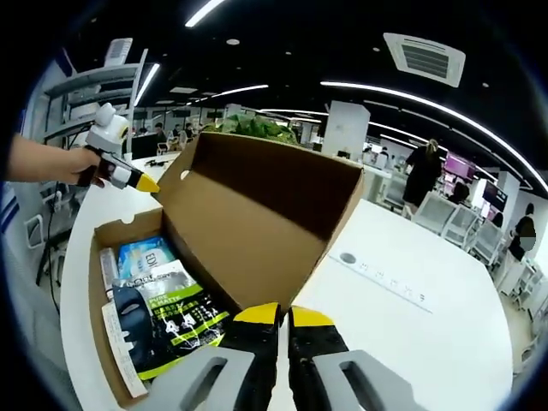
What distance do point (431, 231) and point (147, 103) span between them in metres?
7.814

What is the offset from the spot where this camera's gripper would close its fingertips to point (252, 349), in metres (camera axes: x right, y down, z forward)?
(-0.024, -0.001, -0.066)

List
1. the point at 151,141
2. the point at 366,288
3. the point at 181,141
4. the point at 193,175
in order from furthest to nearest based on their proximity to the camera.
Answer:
the point at 181,141 > the point at 151,141 > the point at 366,288 > the point at 193,175

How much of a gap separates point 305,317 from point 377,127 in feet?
22.930

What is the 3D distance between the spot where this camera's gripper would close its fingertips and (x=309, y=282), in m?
0.201

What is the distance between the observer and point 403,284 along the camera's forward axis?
0.332 metres

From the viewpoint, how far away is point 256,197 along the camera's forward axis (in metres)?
0.209

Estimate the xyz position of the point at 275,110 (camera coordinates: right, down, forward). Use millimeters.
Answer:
(-246, -3820, 5461)

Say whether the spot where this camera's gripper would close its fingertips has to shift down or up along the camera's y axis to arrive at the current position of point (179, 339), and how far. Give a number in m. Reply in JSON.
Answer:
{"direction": "down", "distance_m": 0.055}

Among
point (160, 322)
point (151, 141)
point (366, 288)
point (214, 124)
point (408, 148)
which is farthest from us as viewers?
point (408, 148)

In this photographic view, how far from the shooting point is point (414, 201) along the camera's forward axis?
79.15 inches

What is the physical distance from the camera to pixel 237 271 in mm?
177

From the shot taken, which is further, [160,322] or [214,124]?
[214,124]

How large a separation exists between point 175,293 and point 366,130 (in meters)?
6.435

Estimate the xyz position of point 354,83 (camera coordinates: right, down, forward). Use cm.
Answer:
(156.5, -298.8, 289.9)

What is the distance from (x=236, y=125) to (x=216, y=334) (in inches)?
20.46

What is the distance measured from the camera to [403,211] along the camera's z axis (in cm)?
182.0

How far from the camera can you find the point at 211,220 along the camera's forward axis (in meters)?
0.225

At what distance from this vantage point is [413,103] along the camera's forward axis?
9.540 ft

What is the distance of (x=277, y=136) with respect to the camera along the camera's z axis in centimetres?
55.7

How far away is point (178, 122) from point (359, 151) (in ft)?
20.139

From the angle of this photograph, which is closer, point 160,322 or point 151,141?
point 160,322

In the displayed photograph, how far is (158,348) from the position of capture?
0.337ft

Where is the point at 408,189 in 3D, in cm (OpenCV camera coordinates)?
(178.0, -43.2, 210.1)

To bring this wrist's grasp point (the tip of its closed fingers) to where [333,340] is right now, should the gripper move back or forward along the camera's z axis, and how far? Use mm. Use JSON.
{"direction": "back", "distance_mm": 60}

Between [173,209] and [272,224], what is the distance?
198 millimetres

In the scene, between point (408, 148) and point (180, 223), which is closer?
point (180, 223)
